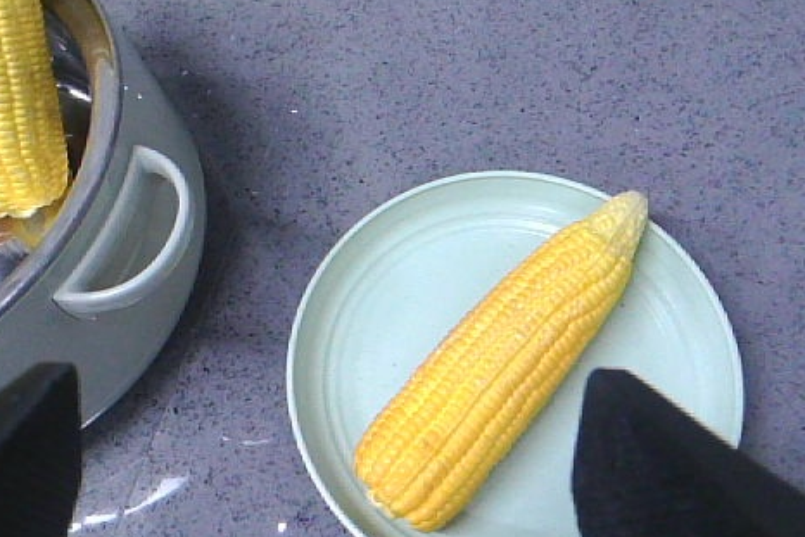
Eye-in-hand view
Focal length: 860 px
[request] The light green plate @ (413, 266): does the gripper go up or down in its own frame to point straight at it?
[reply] It's down in the gripper's frame.
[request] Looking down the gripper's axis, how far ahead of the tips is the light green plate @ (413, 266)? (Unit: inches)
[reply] Roughly 11.3 inches ahead of the tips.
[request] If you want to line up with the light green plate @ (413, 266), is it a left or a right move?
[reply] Right, as far as I can tell.
